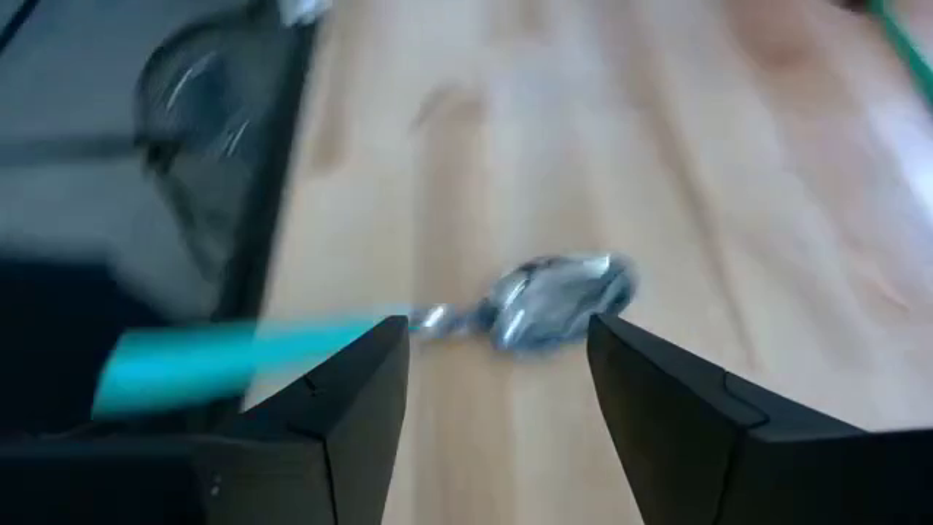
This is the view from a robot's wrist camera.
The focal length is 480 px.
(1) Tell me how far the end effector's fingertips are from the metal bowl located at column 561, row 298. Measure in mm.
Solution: About 75 mm
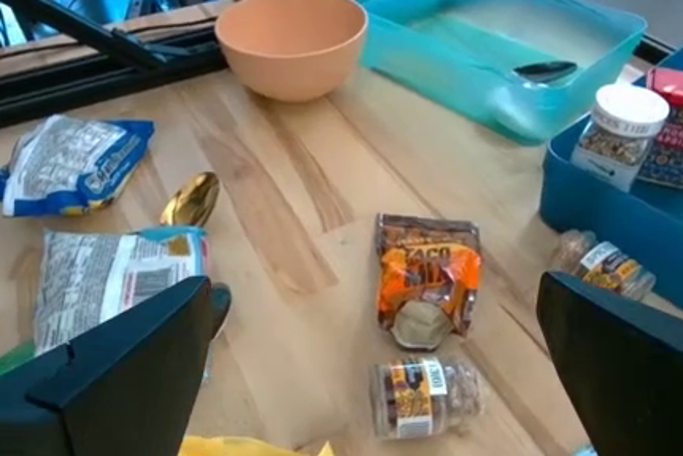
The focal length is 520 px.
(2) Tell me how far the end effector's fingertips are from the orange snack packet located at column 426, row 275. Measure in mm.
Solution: About 240 mm
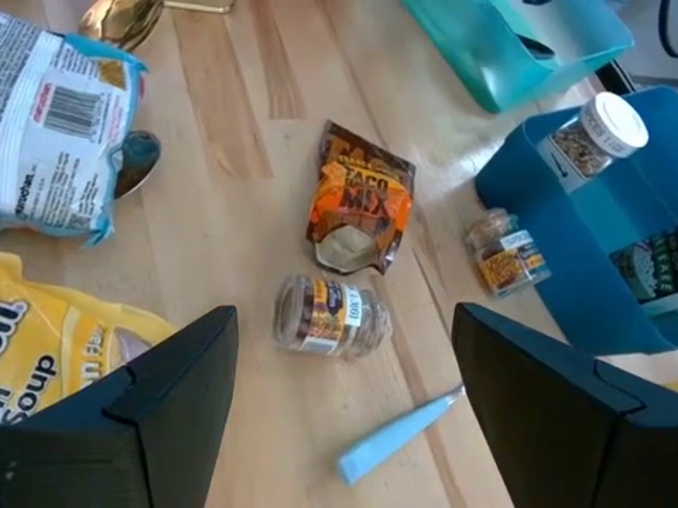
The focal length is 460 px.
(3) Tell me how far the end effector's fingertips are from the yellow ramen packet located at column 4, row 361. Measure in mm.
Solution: About 147 mm
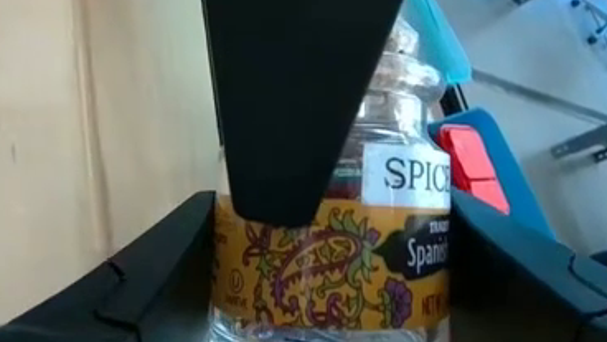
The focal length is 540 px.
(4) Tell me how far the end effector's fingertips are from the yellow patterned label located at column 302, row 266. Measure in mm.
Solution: About 31 mm
